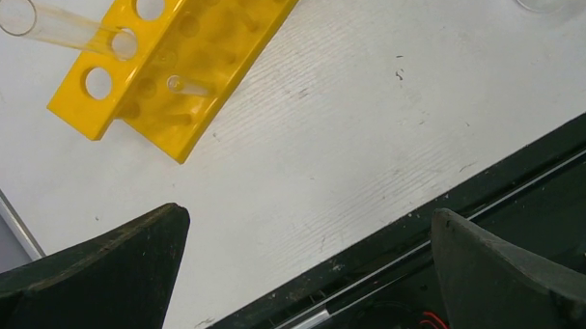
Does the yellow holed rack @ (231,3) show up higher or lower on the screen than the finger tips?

higher

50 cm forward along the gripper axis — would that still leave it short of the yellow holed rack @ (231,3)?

no

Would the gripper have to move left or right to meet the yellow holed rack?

left

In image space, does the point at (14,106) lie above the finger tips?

yes

